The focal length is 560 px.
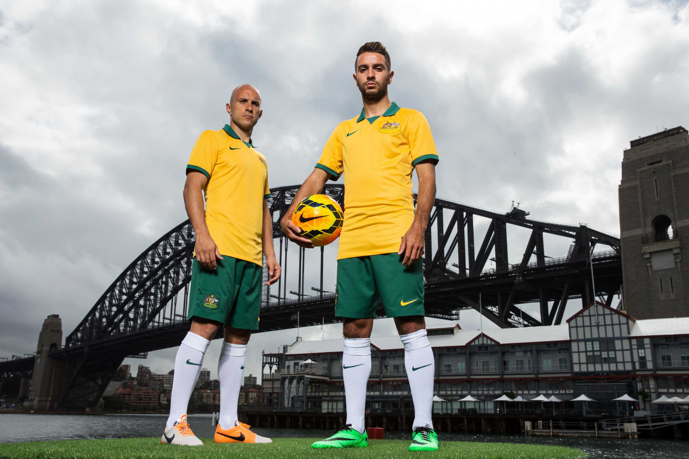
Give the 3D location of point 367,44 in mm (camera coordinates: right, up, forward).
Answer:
(189, 1527, 4590)

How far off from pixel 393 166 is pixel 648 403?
4129cm

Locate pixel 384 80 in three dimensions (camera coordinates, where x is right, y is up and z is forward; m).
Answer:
(0.33, 1.23, 4.57)

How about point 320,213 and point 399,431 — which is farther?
point 399,431

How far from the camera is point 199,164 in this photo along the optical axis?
4.79 meters

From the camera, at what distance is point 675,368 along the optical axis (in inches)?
1501

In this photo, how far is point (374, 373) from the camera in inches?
2003

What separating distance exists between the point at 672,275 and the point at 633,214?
5655mm

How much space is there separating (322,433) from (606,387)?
21.8 m

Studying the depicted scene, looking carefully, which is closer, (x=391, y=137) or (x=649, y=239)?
(x=391, y=137)

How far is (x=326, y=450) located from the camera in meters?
3.43

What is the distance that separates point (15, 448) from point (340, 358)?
171 feet

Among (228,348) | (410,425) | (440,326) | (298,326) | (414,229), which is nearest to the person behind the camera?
(414,229)

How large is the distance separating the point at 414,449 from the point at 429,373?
624 millimetres

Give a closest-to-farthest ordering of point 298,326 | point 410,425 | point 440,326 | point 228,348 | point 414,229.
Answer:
point 414,229 → point 228,348 → point 410,425 → point 440,326 → point 298,326

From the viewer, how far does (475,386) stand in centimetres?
4578

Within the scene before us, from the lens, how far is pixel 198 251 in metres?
4.36

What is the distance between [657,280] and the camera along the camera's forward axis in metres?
40.5

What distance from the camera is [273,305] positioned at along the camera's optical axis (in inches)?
2778

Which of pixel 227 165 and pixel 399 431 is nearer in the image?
pixel 227 165

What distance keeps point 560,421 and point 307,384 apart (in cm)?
2483

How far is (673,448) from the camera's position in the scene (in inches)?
1062

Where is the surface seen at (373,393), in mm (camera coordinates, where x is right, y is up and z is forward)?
(2624, -14781, 50156)
